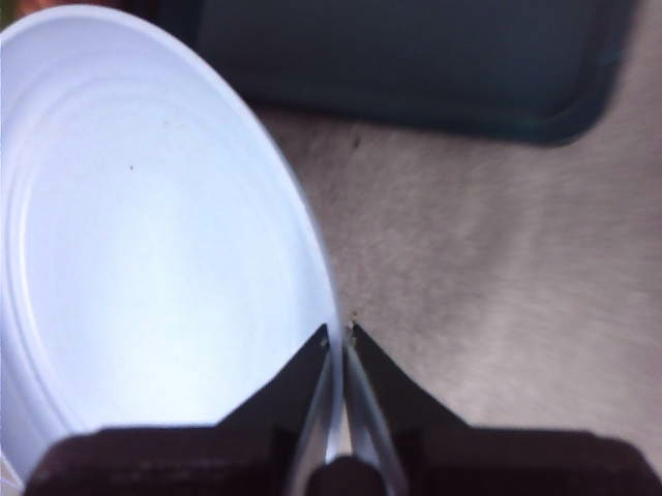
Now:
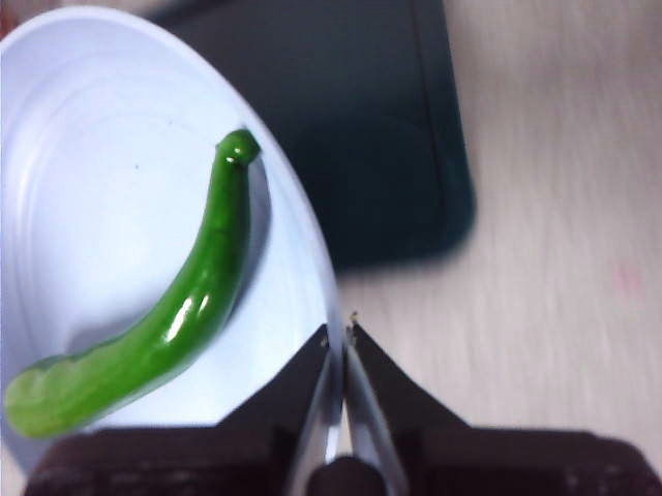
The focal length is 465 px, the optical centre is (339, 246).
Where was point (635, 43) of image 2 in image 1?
out of view
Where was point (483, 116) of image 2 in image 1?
[644, 23]
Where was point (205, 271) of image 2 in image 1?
out of view
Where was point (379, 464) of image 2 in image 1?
on the gripper
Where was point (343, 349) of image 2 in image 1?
on the gripper
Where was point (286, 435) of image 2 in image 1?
on the gripper
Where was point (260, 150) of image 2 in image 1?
out of view
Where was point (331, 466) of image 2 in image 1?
on the gripper
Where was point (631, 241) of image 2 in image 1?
out of view
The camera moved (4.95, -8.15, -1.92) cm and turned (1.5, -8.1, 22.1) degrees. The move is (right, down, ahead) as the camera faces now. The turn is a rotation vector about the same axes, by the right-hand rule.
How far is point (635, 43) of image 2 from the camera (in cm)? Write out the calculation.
Same point in image 1: out of view, so can't triangulate
Depth by eye ≈ 17.9 cm
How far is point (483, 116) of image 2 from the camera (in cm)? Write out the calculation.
Same point in image 1: (644, 23)
Lens distortion: small
Without the rotation = (644, 23) rotated by (-1.5, 8.1, -22.1) degrees = (622, -101)
Parallax in y = -101 - 116 = -217 px
Pixels from centre = -101 - 246 = -347 px
Depth = (focal length × move down - pixels from centre × move ahead) / parallax = (465 × (-8.15) - (-347) × (-1.92)) / (-217) = (-3789.75 - 666.24) / (-217) = -4455.99 / (-217) = 20.5 cm
